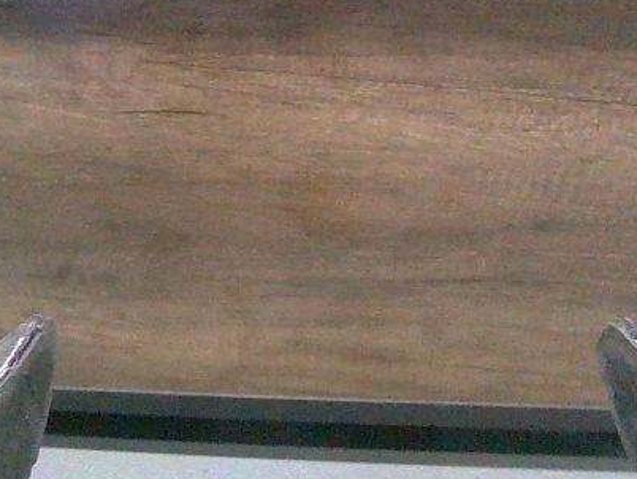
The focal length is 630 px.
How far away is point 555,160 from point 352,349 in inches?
8.95

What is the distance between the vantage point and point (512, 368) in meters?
0.56

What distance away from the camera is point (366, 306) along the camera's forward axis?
524 mm

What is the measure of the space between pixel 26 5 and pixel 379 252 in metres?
0.30

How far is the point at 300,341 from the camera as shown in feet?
1.80

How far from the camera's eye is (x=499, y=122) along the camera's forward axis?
42.7 cm

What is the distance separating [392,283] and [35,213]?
280 millimetres

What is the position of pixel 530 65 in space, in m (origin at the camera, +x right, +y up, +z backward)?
(0.134, 0.111, -0.406)

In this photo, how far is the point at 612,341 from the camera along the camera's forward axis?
10.4cm

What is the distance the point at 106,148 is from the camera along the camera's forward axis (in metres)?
0.43

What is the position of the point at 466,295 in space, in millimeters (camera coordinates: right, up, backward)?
(116, -44, -512)

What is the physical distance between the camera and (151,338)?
545 mm

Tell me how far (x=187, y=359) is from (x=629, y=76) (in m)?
0.40

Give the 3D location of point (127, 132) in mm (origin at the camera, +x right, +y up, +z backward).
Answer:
(-133, 75, -429)

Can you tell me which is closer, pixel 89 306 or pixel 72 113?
pixel 72 113

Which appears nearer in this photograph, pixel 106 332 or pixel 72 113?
pixel 72 113

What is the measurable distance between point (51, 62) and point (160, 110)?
7.8 centimetres

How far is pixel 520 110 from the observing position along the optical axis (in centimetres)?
42.2

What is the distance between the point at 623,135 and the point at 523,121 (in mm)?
68

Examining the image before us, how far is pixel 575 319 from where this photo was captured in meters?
0.52

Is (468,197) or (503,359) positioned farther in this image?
(503,359)
